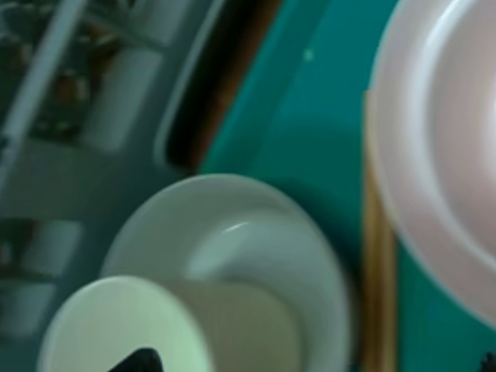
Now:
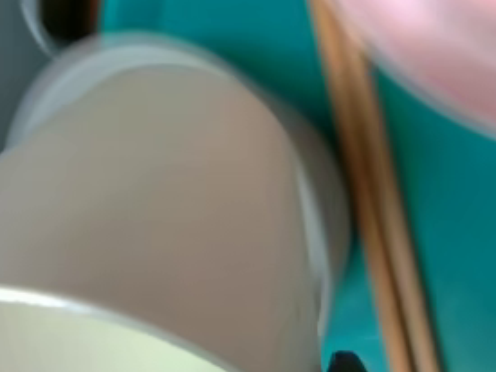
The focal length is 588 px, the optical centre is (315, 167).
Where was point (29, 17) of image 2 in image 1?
[157, 147]
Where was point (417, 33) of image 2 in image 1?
[434, 223]
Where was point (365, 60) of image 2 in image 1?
[393, 230]
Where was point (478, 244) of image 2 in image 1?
out of view
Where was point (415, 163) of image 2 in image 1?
[415, 314]
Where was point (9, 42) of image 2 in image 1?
[139, 156]
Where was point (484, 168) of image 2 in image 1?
[464, 330]
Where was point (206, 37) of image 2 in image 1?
[279, 183]
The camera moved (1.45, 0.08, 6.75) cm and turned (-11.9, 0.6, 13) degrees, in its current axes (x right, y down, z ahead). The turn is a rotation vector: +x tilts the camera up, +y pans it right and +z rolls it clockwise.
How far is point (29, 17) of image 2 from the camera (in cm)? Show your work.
Same point in image 1: (157, 147)
Lens distortion: small
Without the rotation = (157, 147) rotated by (11.9, -0.6, -13) degrees = (132, 61)
Parallax in x = 132 - 29 = 103 px
Pixels from centre = 132 - 315 = -183 px
Depth = (focal length × move right - pixels from centre × move ahead) / parallax = (588 × 1.45 - (-183) × 6.75) / 103 = (852.6 - (-1235.25)) / 103 = 2087.85 / 103 = 20.3 cm
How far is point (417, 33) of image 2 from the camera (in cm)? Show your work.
Same point in image 1: (434, 223)
Lens distortion: small
Without the rotation = (434, 223) rotated by (11.9, -0.6, -13) degrees = (424, 74)
Parallax in y = 74 - 33 = 41 px
Pixels from centre = 74 - 167 = -93 px
Depth = (focal length × move down - pixels from centre × move ahead) / parallax = (588 × 0.08 - (-93) × 6.75) / 41 = (47.04 - (-627.75)) / 41 = 674.79 / 41 = 16.5 cm
